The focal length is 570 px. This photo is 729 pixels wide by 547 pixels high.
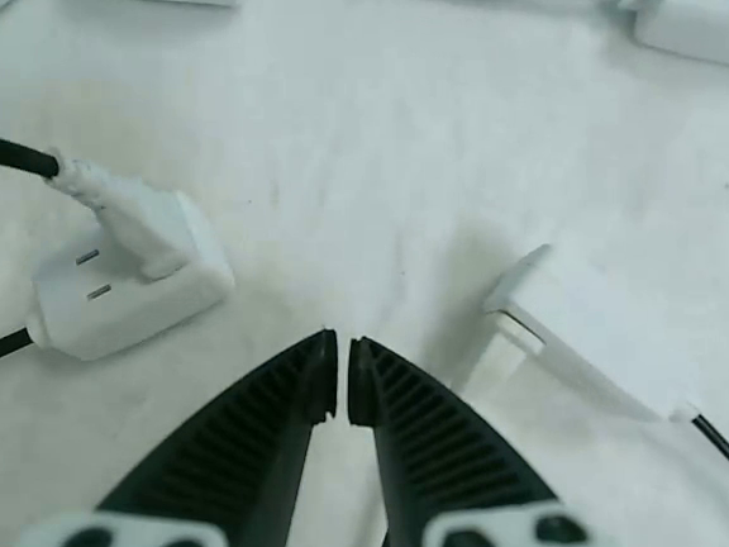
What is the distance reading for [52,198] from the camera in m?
0.180

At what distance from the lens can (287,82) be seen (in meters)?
0.183

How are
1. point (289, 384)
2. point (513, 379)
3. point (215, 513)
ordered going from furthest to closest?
point (513, 379), point (289, 384), point (215, 513)

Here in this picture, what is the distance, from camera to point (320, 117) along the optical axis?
0.592 feet

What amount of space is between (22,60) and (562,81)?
0.175 meters

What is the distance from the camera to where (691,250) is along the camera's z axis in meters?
0.166

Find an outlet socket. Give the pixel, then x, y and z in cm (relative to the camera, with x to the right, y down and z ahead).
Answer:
(118, 294), at (-6.7, 0.6, 15.5)

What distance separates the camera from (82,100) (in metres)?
0.186

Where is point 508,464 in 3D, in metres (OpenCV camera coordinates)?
(0.023, 0.030, 0.091)

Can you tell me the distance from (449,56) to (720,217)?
9.3 cm

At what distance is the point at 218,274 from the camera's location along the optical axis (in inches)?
6.33

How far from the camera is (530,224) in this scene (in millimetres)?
171

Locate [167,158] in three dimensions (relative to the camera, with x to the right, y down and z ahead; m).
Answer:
(-0.062, -0.036, 0.180)

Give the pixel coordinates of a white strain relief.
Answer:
[132, 212]

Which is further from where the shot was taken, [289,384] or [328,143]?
[328,143]

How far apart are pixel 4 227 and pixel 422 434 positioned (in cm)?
15.1

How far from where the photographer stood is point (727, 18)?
0.161 meters

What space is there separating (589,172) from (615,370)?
2.40 inches
